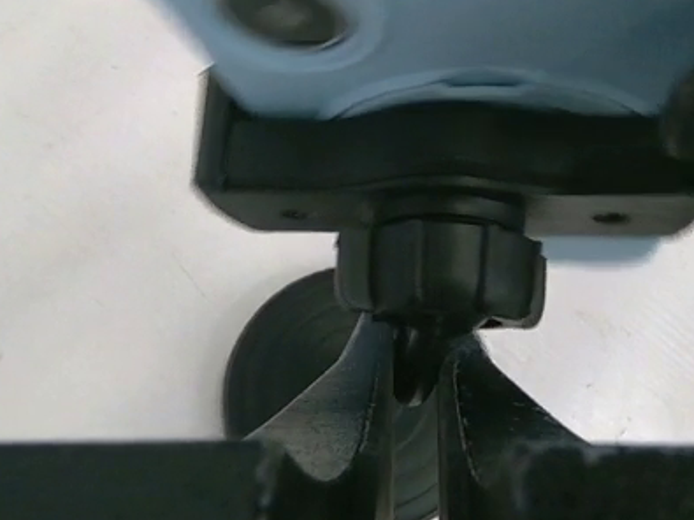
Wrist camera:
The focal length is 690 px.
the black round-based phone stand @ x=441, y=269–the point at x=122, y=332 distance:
9 inches
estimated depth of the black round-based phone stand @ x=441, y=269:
4 inches
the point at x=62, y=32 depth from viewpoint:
13 inches
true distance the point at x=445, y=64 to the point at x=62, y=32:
12 inches
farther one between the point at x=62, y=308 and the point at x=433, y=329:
The point at x=62, y=308
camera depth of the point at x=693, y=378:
12 inches
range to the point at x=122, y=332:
12 inches
